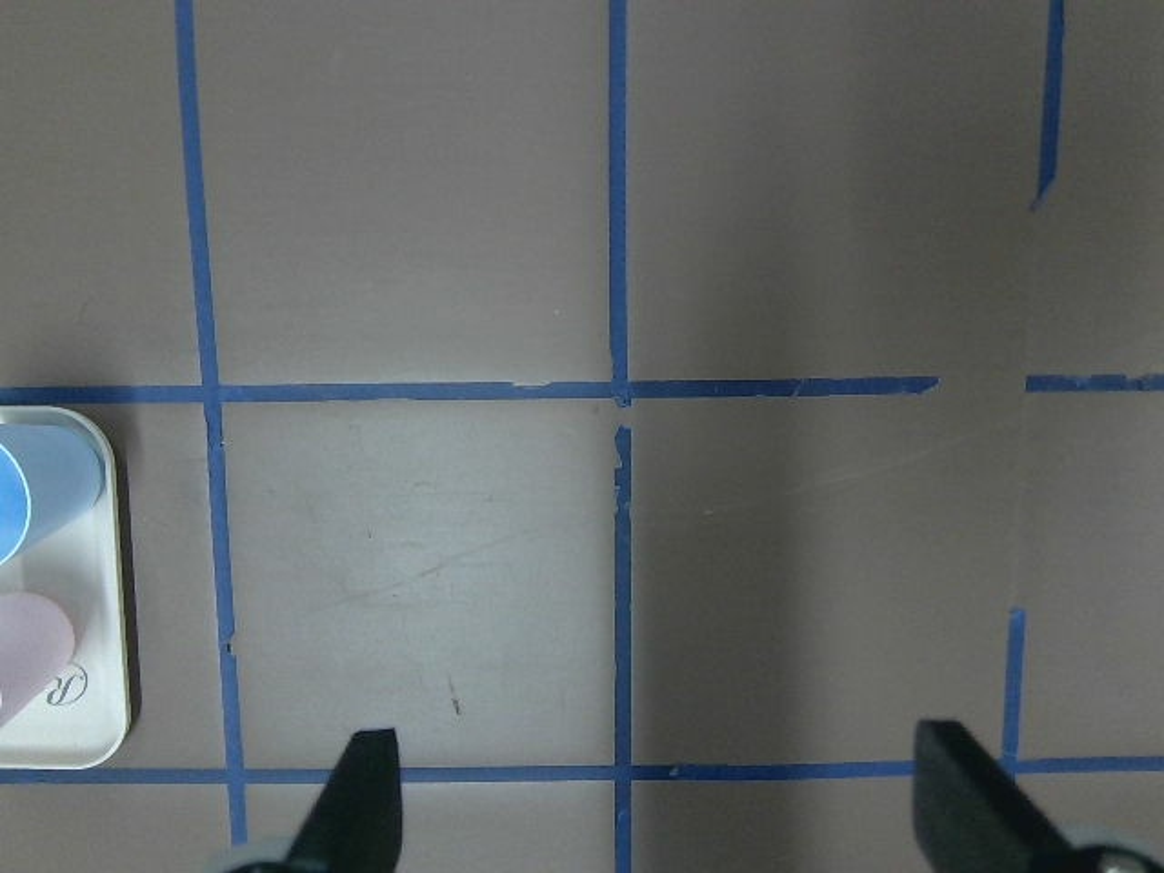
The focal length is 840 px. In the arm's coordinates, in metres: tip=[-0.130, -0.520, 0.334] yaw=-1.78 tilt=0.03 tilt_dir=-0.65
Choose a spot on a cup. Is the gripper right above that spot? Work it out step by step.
Cup: pixel (50, 468)
Going straight down, the gripper lands at: (606, 483)
Offset right in the image: about -0.296 m
Offset up in the image: about 0.022 m
Image right, in the arm's axes = (cos(yaw), sin(yaw)) = (cos(-1.78), sin(-1.78)) = (-0.208, -0.978)
Image up, in the arm's axes = (-sin(yaw), cos(yaw)) = (0.978, -0.208)
Move = offset right * image right + offset up * image up = -0.296 * (-0.208, -0.978) + 0.022 * (0.978, -0.208) = (0.083, 0.285) m
Target = tip + move = (-0.130, -0.520) + (0.083, 0.285) = (-0.047, -0.235) m
Distance to move = sqrt(0.083^2 + 0.285^2) = 0.297 m
Lined up (within 0.02 m)? 0.297 >= 0.02, so no
